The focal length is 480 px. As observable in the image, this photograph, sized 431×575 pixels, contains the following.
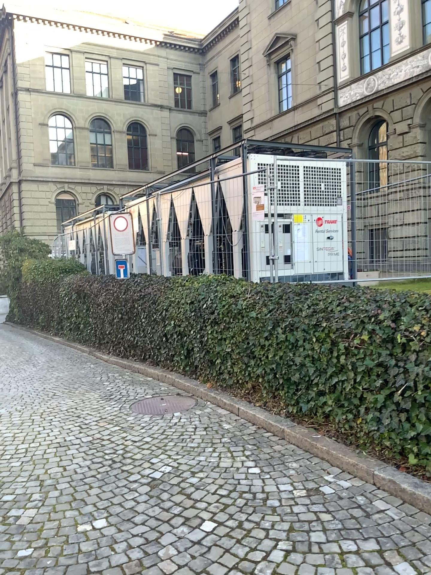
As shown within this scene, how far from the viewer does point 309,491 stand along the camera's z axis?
3113 millimetres

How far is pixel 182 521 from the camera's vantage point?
2.88 m

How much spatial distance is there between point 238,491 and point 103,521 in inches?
34.5

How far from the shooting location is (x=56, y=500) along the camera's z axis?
318cm

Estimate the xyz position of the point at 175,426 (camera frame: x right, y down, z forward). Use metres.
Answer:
(-0.36, 1.34, 4.40)

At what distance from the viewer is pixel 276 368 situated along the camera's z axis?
179 inches

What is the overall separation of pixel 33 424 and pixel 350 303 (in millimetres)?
3188

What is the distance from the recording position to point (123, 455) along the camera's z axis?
3824mm

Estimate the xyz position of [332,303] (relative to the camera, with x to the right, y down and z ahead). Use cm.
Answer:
(102, 19, 412)

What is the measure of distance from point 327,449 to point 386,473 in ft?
1.68

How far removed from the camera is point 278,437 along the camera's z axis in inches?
157

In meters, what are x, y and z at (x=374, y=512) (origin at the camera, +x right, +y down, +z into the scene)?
(0.96, 1.38, 2.85)

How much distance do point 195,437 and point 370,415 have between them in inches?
58.6

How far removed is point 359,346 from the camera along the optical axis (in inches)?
145

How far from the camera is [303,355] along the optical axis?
4.21 m

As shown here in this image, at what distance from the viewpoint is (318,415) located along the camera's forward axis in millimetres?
4004

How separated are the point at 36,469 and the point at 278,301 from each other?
258 centimetres
